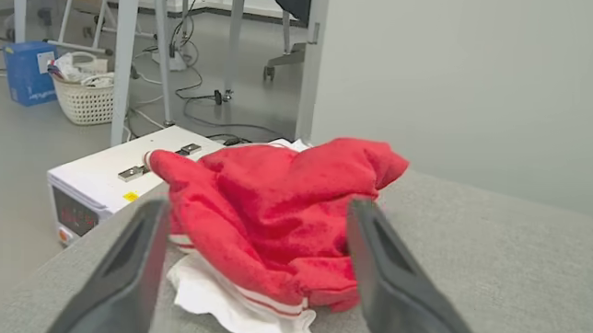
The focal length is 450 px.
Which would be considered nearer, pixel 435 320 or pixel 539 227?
pixel 435 320

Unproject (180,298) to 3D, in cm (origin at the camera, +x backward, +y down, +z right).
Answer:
(-27.8, 8.5, -7.4)

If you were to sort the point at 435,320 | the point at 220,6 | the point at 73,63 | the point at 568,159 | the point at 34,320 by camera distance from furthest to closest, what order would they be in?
the point at 220,6 > the point at 73,63 > the point at 568,159 > the point at 34,320 > the point at 435,320

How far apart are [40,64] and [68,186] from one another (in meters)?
0.92

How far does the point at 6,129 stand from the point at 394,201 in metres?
1.40

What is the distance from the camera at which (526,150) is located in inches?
27.20

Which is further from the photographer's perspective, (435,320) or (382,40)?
(382,40)

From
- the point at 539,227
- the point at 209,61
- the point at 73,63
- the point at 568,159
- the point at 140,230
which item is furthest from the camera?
the point at 209,61

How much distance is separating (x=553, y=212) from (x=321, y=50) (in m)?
0.43

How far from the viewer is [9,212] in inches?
38.64

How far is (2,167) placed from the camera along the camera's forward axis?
1.16 meters

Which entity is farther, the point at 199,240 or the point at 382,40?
the point at 382,40

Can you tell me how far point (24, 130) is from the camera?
135.6 centimetres

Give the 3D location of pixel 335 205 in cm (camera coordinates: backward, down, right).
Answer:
(-31.8, 2.7, 2.6)

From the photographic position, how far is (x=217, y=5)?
3.14m

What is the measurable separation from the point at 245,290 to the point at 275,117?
4.561 feet

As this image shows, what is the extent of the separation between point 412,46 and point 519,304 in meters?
0.46

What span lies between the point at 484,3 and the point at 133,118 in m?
1.18

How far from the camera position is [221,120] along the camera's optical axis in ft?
5.14

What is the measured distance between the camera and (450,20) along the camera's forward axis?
26.21 inches

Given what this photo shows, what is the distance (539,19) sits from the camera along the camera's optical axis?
2.040ft

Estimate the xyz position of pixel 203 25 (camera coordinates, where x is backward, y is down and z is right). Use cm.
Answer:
(-291.9, -92.9, -61.5)

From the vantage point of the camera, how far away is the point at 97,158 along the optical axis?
856 millimetres
